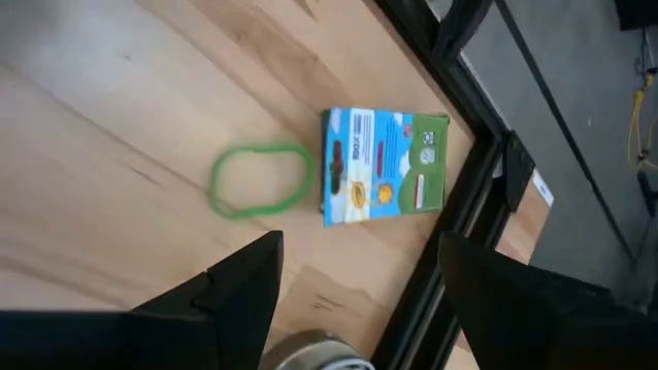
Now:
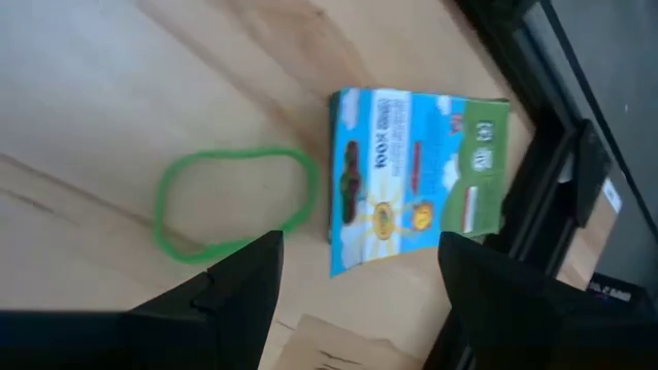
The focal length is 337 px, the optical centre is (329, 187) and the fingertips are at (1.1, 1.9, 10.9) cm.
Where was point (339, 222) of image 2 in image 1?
[329, 192]
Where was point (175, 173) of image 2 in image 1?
[223, 161]
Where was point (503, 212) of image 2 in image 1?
[447, 196]
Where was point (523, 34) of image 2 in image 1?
[457, 69]
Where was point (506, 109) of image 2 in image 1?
[445, 122]
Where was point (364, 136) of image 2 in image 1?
[345, 138]
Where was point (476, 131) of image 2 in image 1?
[423, 137]
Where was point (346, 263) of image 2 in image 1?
[333, 221]
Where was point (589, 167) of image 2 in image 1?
[515, 166]
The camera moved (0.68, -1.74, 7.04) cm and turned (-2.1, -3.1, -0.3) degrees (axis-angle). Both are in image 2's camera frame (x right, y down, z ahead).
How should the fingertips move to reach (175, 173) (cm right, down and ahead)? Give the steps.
Match in image 1: (223, 161)
Lens distortion: small
Without the rotation = (223, 161) rotated by (2.1, 3.1, 0.3) degrees = (243, 149)
Disparity in x = 243 - 175 = 68 px
Pixels from centre = 243 - 329 = -86 px
Depth = (focal length × move right - pixels from centre × move ahead) / disparity = (337 × 0.68 - (-86) × 7.04) / 68 = (229.16 - (-605.44)) / 68 = 834.6 / 68 = 12.3 cm
Right of the camera = (x - centre x) × depth / focal length = (175 - 329) × 12.3 / 337 = -5.6 cm
Down from the camera = (y - centre y) × depth / focal length = (173 - 187) × 12.3 / 337 = -0.5 cm
From the fingertips = (right, down, depth) - fingertips = (-5.6, -0.5, 12.3) - (1.1, 1.9, 10.9) = (-6.7, -2.4, 1.4) cm
Is that point where the fingertips would close? no
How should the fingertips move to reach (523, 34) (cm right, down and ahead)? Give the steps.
Match in image 1: (457, 69)
Lens distortion: small
Without the rotation = (457, 69) rotated by (2.1, 3.1, 0.3) degrees = (481, 53)
Disparity in x = 481 - 523 = -42 px
Pixels from centre = 481 - 329 = 152 px
Depth = (focal length × move right - pixels from centre × move ahead) / disparity = (337 × 0.68 - 152 × 7.04) / (-42) = (229.16 - 1070.08) / (-42) = -840.92 / (-42) = 20.0 cm
Right of the camera = (x - centre x) × depth / focal length = (523 - 329) × 20.0 / 337 = 11.5 cm
Down from the camera = (y - centre y) × depth / focal length = (34 - 187) × 20.0 / 337 = -9.1 cm
From the fingertips = (right, down, depth) - fingertips = (11.5, -9.1, 20.0) - (1.1, 1.9, 10.9) = (10.4, -11.0, 9.1) cm
Is that point where the fingertips would close? no
